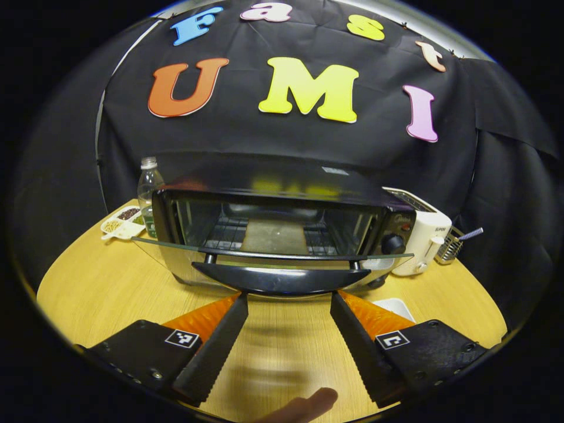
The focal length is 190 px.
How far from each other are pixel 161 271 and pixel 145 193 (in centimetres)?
16.0

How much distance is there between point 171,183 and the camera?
19.5 centimetres

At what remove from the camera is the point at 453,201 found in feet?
1.984

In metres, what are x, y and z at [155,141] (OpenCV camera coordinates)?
(-0.459, -0.284, 0.518)

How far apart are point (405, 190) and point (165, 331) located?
2.575ft

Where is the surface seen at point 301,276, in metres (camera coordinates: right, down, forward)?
(0.013, 0.050, 0.120)

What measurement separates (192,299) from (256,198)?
213 mm

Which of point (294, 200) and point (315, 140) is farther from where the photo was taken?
point (315, 140)

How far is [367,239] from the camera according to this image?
0.704 feet

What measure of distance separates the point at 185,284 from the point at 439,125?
0.989 m

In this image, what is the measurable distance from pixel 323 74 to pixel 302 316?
2.510 ft

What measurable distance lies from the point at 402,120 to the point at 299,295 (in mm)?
737

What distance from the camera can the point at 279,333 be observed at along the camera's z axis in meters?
0.205

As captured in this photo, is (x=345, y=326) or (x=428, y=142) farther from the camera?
(x=428, y=142)

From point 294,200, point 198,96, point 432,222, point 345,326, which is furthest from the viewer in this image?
point 198,96

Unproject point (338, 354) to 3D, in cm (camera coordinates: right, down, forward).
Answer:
(7.1, 21.5, 17.0)

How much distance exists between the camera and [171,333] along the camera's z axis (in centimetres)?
6.3

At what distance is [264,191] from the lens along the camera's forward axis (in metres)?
0.190

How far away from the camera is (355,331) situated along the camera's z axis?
0.270 feet

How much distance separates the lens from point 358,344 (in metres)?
0.073

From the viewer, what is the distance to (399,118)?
20.19 inches

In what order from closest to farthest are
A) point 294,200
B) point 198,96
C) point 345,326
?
1. point 345,326
2. point 294,200
3. point 198,96
